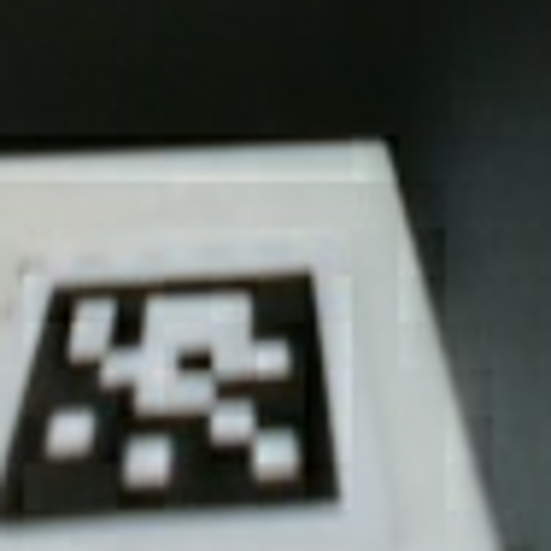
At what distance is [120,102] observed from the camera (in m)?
0.10

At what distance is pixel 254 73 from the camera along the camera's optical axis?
9.6 centimetres

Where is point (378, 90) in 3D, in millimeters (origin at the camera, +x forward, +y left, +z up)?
(96, -11, 11)

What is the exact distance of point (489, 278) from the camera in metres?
0.10

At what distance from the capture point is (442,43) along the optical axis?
0.10 meters

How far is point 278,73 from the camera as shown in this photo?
96 millimetres

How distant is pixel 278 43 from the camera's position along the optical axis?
95 millimetres

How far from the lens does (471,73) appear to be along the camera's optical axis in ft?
0.32

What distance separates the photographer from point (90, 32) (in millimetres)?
94

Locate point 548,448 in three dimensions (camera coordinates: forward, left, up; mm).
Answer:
(106, -31, -11)

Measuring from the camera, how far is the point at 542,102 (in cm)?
9.7

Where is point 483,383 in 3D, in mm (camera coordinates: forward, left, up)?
(104, -23, -7)
